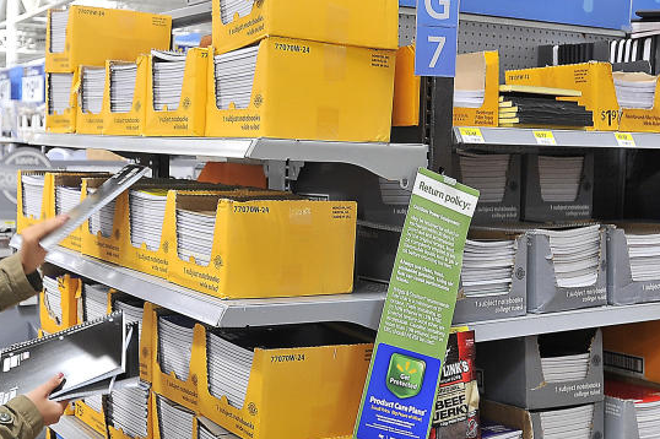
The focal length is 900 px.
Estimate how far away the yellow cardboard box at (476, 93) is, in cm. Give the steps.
Edges: (478, 51), (475, 127)
True span ~ 19.6 cm
Span in the image = sqrt((478 - 475)**2 + (127 - 51)**2) = 76 px
Distance = focal length * true span / span in the image = 900 * 19.6 / 76 = 232.1 cm
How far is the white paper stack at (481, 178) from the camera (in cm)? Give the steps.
Edges: (459, 175), (510, 175)
True span ~ 15.9 cm
Span in the image = 510 - 459 = 51 px
Distance = focal length * true span / span in the image = 900 * 15.9 / 51 = 280.6 cm
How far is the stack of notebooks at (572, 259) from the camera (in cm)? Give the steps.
Edges: (572, 227), (572, 288)
True span ~ 16.9 cm
Span in the image = 288 - 227 = 61 px
Distance = focal length * true span / span in the image = 900 * 16.9 / 61 = 249.3 cm
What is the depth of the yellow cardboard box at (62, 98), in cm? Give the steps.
Edges: (61, 72), (60, 133)
True span ~ 20.6 cm
Span in the image = sqrt((61 - 60)**2 + (133 - 72)**2) = 61 px
Distance = focal length * true span / span in the image = 900 * 20.6 / 61 = 303.9 cm
